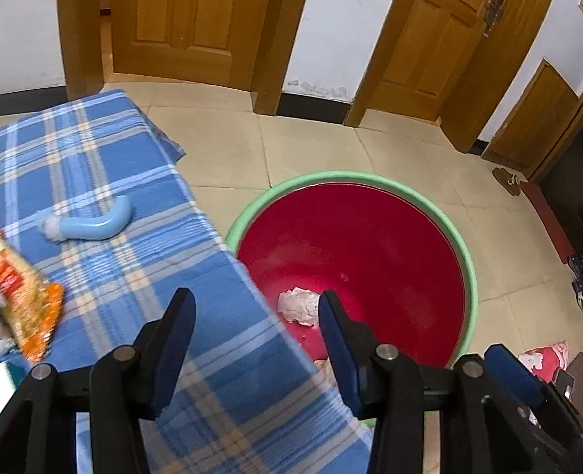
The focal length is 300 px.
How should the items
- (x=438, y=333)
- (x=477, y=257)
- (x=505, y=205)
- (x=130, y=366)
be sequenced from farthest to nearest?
(x=505, y=205) > (x=477, y=257) > (x=438, y=333) > (x=130, y=366)

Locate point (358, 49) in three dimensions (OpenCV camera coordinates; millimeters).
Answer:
(312, -798, 1084)

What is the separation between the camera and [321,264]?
433 millimetres

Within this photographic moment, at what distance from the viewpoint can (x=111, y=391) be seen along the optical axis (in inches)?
2.22

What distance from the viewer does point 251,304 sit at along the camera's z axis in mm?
184

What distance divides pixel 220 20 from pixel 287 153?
2.359 feet

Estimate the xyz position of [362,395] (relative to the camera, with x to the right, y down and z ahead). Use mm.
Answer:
(20, 42, 70)

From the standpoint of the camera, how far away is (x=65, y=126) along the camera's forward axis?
0.745 ft

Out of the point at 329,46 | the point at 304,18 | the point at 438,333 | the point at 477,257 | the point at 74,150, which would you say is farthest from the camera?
the point at 477,257

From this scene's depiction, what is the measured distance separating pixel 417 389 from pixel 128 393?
0.241ft

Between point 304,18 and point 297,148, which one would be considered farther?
point 297,148

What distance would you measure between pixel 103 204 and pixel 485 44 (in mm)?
2100

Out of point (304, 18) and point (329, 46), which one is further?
point (329, 46)

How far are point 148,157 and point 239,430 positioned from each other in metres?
0.222

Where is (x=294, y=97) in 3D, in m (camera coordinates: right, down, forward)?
(0.022, -0.627, 1.248)

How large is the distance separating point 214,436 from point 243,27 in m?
1.448

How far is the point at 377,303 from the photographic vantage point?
0.416 meters

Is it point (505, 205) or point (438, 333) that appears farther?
point (505, 205)

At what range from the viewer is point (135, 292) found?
16.4cm

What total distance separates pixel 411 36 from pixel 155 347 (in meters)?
1.767

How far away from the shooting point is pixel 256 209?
10.14 inches

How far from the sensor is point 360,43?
3.472 feet

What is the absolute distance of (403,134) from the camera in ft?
5.162
